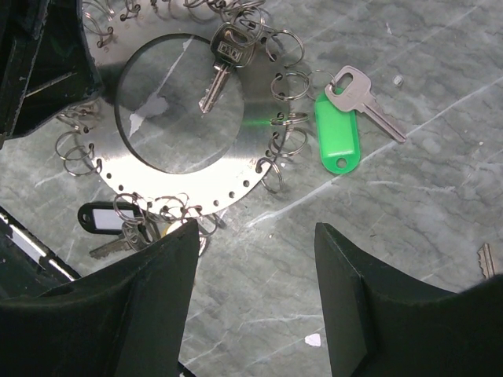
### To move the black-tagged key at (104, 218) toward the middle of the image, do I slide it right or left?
Right.

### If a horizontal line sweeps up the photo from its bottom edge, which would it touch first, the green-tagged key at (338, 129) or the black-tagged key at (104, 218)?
The black-tagged key.

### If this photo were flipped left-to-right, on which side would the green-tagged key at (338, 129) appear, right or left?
Left.

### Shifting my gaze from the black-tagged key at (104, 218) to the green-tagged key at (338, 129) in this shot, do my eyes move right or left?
Right.

